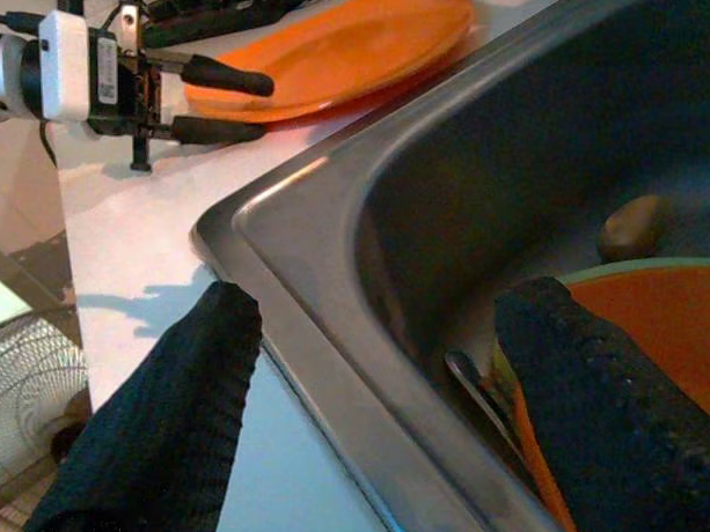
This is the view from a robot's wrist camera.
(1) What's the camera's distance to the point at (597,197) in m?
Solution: 0.353
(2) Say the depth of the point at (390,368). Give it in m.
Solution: 0.146
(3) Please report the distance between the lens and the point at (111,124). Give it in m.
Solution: 0.293
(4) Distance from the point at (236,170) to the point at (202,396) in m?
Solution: 0.235
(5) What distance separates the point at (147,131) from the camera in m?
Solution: 0.310
